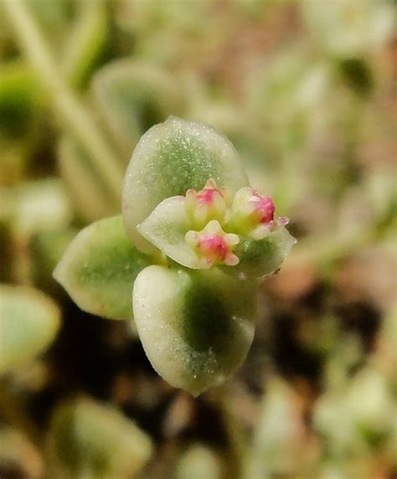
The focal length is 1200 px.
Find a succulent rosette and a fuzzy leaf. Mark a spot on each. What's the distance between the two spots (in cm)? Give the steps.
Succulent rosette: pixel (183, 255), depth ≈ 8.0 cm
Fuzzy leaf: pixel (175, 168), depth ≈ 8.3 cm
Difference across the image ≈ 0.6 cm
Depth difference = 8.3 - 8.0 = 0.3 cm
Total distance = sqrt(difference across the image^2 + depth difference^2) = sqrt(0.6^2 + 0.3^2) = 0.7 cm
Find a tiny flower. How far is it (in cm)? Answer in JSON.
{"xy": [254, 214], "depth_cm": 7.8}
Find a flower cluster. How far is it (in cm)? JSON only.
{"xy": [227, 221], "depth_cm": 8.1}
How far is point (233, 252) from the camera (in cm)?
8.0
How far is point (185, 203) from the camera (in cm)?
8.1
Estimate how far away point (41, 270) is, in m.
0.108
